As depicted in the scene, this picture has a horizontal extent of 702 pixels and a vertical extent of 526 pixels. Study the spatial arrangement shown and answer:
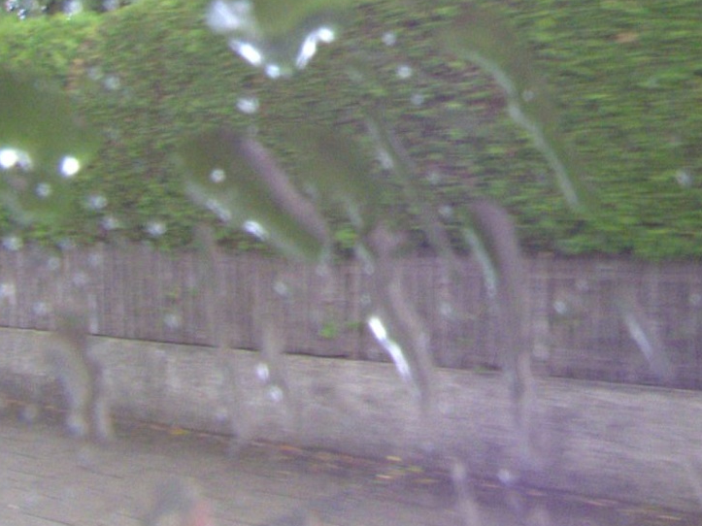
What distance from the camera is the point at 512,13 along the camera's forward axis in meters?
4.26

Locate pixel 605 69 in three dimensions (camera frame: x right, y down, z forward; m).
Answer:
(1.10, -0.81, 4.00)

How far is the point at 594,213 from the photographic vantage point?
13.4ft

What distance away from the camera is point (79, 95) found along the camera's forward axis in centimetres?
626

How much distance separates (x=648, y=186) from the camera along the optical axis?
394cm

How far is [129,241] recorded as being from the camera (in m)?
6.13

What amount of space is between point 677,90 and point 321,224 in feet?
6.57

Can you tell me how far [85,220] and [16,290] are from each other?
991 millimetres

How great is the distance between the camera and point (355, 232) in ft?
16.1

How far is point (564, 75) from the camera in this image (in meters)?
4.12

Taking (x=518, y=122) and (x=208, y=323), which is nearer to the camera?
(x=518, y=122)

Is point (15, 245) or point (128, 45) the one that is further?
point (15, 245)

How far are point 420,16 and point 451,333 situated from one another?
1.49 metres

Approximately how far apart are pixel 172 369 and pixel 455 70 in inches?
101

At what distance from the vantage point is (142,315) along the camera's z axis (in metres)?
6.10

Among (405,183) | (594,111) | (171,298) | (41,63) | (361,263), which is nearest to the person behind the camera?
(594,111)

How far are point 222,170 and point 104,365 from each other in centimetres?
161

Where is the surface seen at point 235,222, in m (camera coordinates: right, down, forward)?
(-0.63, -0.22, 5.47)

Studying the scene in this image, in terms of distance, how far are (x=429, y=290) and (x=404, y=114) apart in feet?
2.79

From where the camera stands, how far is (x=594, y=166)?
13.3 feet

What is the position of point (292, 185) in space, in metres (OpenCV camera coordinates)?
(-0.30, -0.40, 5.11)

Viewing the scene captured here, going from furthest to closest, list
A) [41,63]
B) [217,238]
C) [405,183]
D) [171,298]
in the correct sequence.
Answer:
[41,63] → [171,298] → [217,238] → [405,183]

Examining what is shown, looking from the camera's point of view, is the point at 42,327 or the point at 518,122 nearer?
the point at 518,122
